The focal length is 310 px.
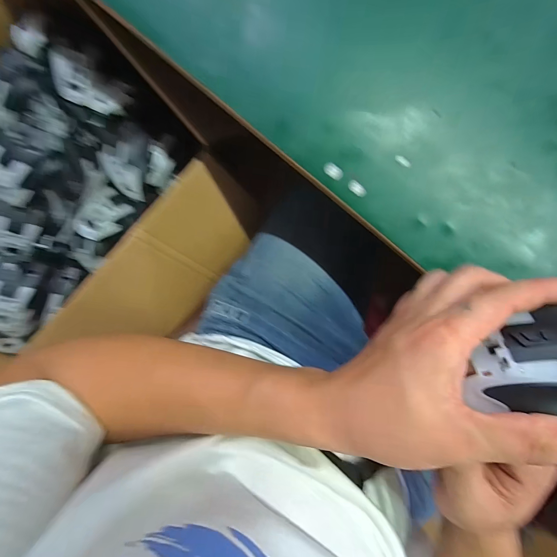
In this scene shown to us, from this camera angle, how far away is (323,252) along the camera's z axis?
0.501 meters

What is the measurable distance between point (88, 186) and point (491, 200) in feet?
1.655

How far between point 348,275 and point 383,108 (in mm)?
254

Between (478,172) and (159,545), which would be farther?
(478,172)

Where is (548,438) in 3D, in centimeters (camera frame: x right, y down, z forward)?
(13.3, 7.9, 15.5)

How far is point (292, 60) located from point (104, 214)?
359mm

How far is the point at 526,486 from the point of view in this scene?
20.3 centimetres

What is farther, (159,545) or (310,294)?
(310,294)

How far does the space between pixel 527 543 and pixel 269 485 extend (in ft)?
2.872

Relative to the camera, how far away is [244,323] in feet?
1.376

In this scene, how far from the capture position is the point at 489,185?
0.874ft

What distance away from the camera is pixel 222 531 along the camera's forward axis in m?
0.185

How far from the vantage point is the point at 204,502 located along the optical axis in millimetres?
201

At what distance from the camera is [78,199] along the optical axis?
18.26 inches

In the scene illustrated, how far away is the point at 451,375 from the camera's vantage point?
175 mm

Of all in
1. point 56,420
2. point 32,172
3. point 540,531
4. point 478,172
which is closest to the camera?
point 56,420

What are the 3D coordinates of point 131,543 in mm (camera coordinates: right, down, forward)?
(-74, 134, 158)

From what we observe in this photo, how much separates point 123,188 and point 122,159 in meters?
0.053

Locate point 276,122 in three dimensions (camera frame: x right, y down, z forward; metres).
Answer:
(-0.002, -0.142, 0.284)

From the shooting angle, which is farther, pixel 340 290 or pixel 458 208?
pixel 340 290

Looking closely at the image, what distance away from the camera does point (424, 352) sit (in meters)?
0.178

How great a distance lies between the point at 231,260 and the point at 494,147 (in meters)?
0.367

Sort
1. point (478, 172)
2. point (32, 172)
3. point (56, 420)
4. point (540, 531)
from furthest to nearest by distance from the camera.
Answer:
point (540, 531), point (32, 172), point (478, 172), point (56, 420)
